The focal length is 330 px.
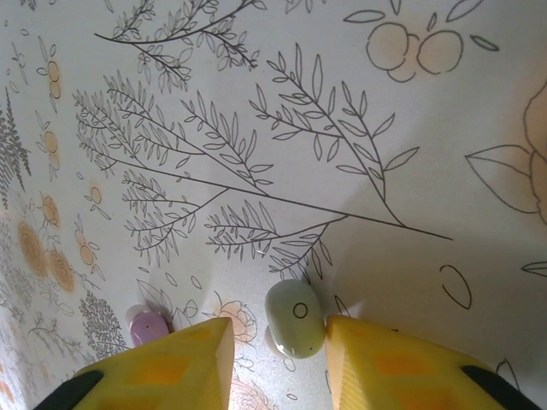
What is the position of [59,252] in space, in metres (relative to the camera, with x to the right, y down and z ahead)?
(-0.131, 0.029, 0.200)

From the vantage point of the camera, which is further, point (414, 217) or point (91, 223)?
point (91, 223)

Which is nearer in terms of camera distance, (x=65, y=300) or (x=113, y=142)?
(x=113, y=142)

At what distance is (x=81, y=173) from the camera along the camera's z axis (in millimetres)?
159

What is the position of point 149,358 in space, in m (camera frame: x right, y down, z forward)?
(-0.027, 0.032, 0.070)

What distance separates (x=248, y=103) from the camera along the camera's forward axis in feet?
0.308

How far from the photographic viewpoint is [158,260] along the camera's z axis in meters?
0.140

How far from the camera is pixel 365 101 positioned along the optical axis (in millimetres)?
76

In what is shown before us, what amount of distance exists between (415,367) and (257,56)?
0.083 m

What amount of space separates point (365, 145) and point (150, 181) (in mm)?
86

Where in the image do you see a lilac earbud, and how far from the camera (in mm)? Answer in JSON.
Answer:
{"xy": [149, 326], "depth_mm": 139}

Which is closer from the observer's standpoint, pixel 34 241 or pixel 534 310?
pixel 534 310

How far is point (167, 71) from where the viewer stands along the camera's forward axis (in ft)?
0.358

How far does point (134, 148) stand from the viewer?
13.0 cm

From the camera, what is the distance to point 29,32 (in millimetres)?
153

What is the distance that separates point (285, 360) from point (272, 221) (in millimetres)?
49

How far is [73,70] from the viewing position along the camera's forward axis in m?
0.141
